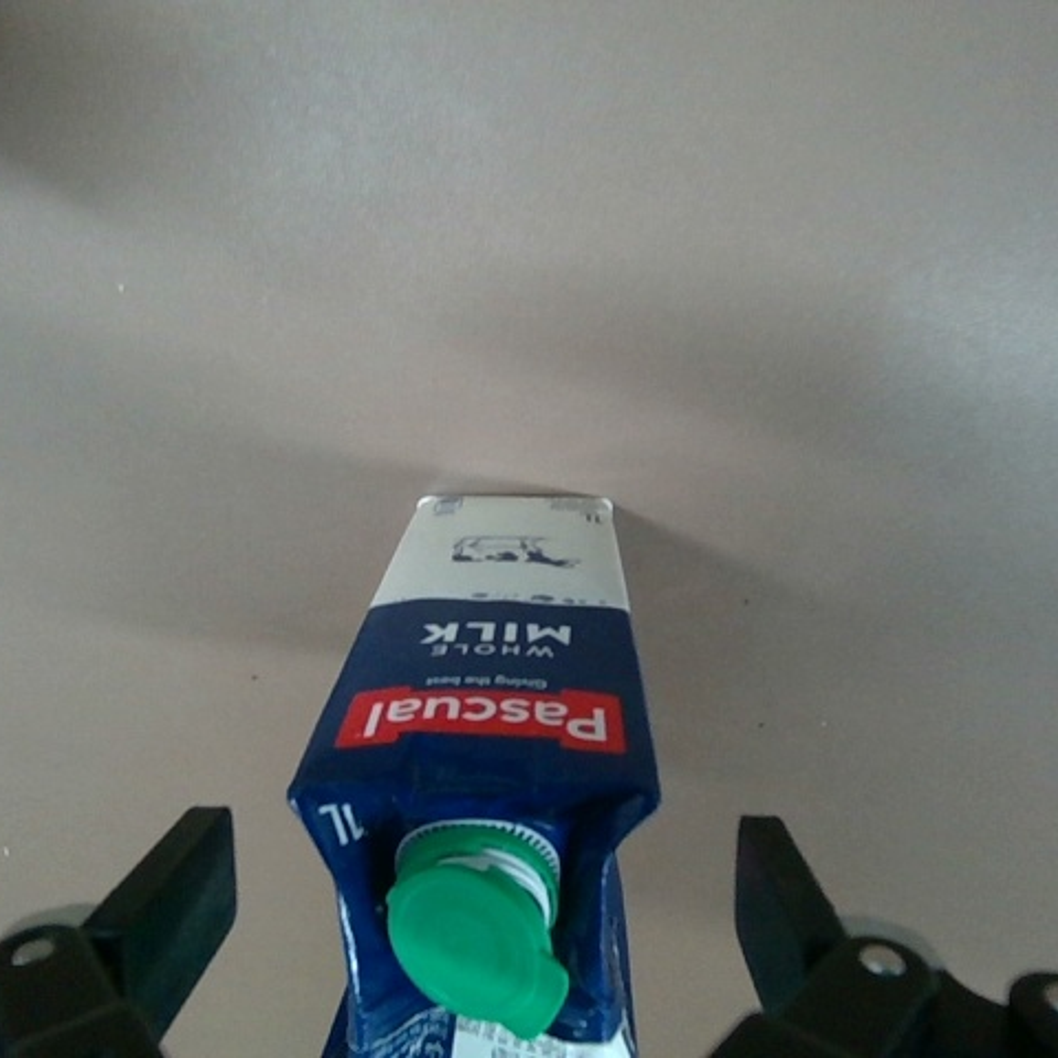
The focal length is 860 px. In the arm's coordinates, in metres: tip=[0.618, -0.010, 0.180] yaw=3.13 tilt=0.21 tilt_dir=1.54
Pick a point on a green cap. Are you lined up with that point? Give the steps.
Green cap: pixel (472, 902)
Spot straight below the gripper: (486, 861)
Gap right in the image ≈ 0.000 m
Gap up in the image ≈ 0.010 m, ignoring height (the point only appears below the landing spot because of the viewpoint)
Image right, in the arm's axes = (cos(yaw), sin(yaw)) = (cos(3.13), sin(3.13)) = (-1.000, 0.012)
Image up, in the arm's axes = (-sin(yaw), cos(yaw)) = (-0.012, -1.000)
Move = gap right × image right + gap up × image up = 0.000 × (-1.000, 0.012) + 0.010 × (-0.012, -1.000) = (0.000, -0.010) m
Target = tip + move = (0.618, -0.010) + (0.000, -0.010) = (0.618, -0.020) m
Distance to move = √(0.000² + (-0.010)²) = 0.010 m
Lined up (within 0.02 m)? 0.010 < 0.02, so yes
